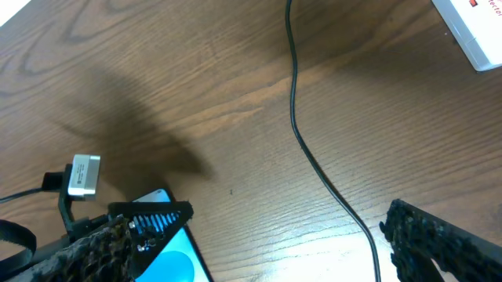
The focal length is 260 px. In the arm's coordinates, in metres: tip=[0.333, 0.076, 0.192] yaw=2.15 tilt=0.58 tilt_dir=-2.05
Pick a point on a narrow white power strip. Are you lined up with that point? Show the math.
Narrow white power strip: pixel (471, 16)
Spot straight below the gripper: (304, 183)
Offset right in the image ≈ 0.149 m
Offset up in the image ≈ 0.153 m
Image right, in the arm's axes = (cos(yaw), sin(yaw)) = (cos(2.15), sin(2.15)) = (-0.547, 0.837)
Image up, in the arm's axes = (-sin(yaw), cos(yaw)) = (-0.837, -0.547)
Move = offset right · image right + offset up · image up = 0.149 · (-0.547, 0.837) + 0.153 · (-0.837, -0.547) = (-0.210, 0.041) m
New position = tip + move = (0.333, 0.076) + (-0.210, 0.041) = (0.123, 0.117) m
Distance to move = √((-0.210)² + 0.041²) = 0.214 m
Lined up (within 0.02 m)? 0.214 ≥ 0.02, so no
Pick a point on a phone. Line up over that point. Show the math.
Phone: pixel (178, 265)
Spot straight below the gripper: (304, 183)
Offset right in the image ≈ -0.153 m
Offset up in the image ≈ -0.106 m
Image right, in the arm's axes = (cos(yaw), sin(yaw)) = (cos(2.15), sin(2.15)) = (-0.547, 0.837)
Image up, in the arm's axes = (-sin(yaw), cos(yaw)) = (-0.837, -0.547)
Move = offset right · image right + offset up · image up = -0.153 · (-0.547, 0.837) + (-0.106) · (-0.837, -0.547) = (0.172, -0.070) m
New position = tip + move = (0.333, 0.076) + (0.172, -0.070) = (0.505, 0.006) m
Distance to move = √(0.172² + (-0.070)²) = 0.186 m
Lined up to begin with (within 0.02 m)? 0.186 ≥ 0.02, so no
